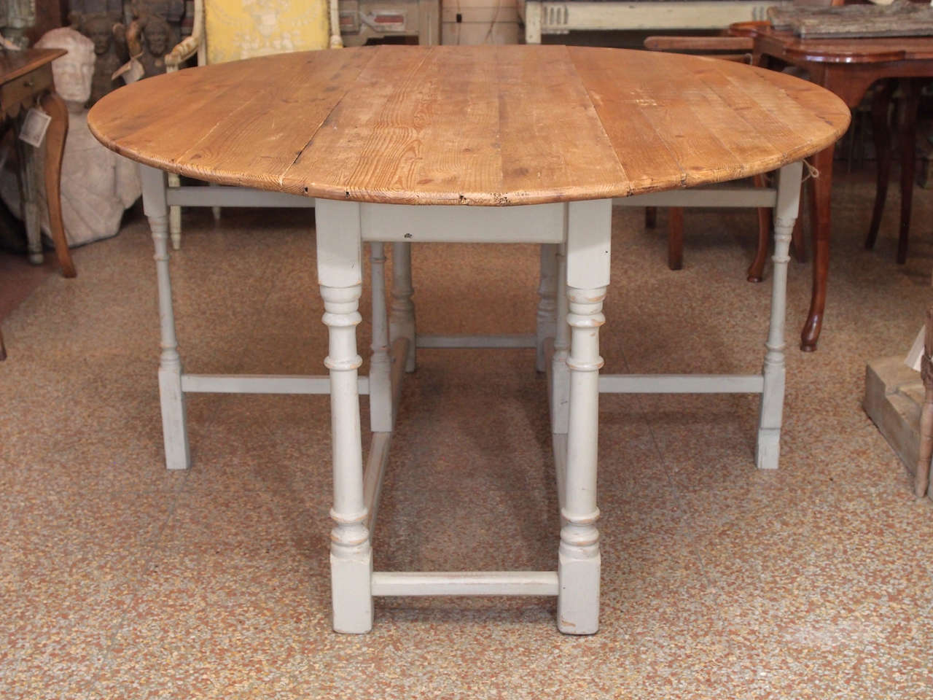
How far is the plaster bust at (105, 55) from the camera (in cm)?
421.9
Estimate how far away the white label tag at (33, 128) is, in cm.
336.1
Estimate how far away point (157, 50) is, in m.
4.18
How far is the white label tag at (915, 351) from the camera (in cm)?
245.5
